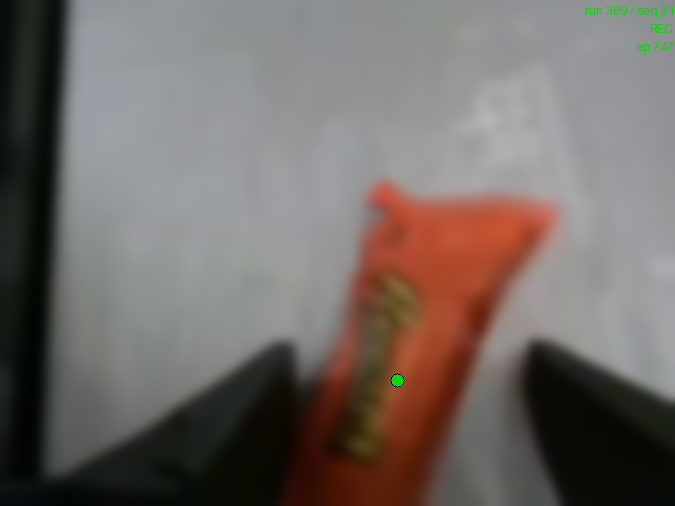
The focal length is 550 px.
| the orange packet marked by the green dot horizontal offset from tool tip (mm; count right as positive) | -6 |
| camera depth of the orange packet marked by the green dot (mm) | 92 |
